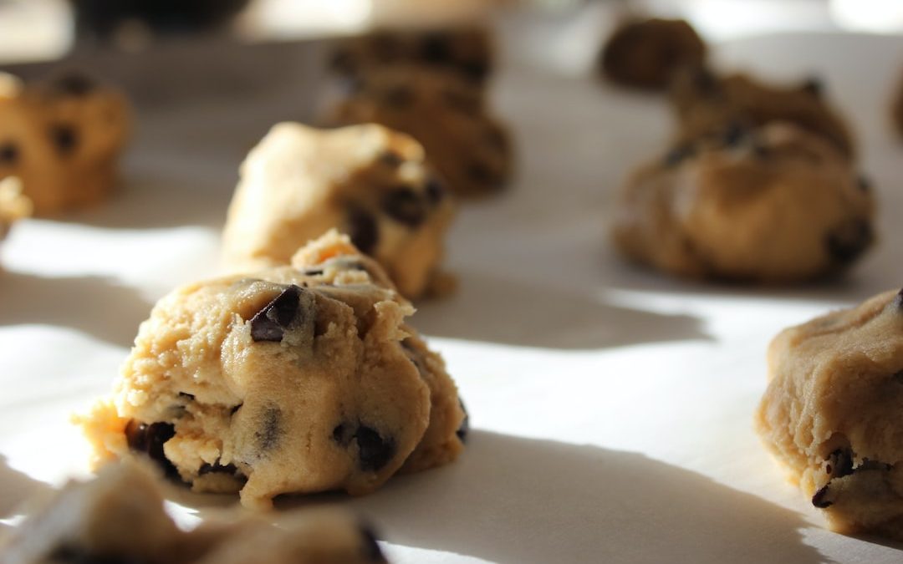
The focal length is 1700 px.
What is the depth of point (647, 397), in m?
0.27
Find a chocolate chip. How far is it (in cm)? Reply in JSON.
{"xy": [278, 316], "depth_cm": 22.0}
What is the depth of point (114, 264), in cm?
32.9
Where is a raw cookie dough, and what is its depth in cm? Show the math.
Location: (283, 383)
Endpoints: (82, 418), (445, 372)
Span in the image = √((445 − 82)² + (418 − 372)²) = 366 px
Real span ≈ 4.9 cm
Distance from the camera = focal length × real span ÷ span in the image = 1700 × 4.9 ÷ 366 = 22.8 cm
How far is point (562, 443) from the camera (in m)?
0.25
